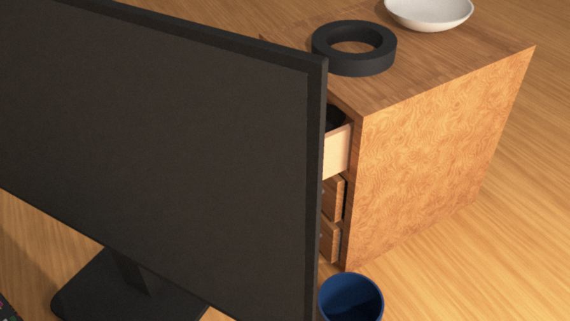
Along the camera's viewing axis, the bowl seen at (429,13) is 68.5 centimetres out.
Along the camera's viewing axis, the point at (353,0) is 149.4 centimetres out.
Comparing how far the point at (23,169) and the point at (395,235) are from the camera, the farther is the point at (395,235).
The camera sees the point at (55,220) at a depth of 81.8 centimetres.
The picture puts the point at (508,51) at a depth of 60.4 centimetres.
The point at (254,319) sits 50.4 centimetres from the camera.
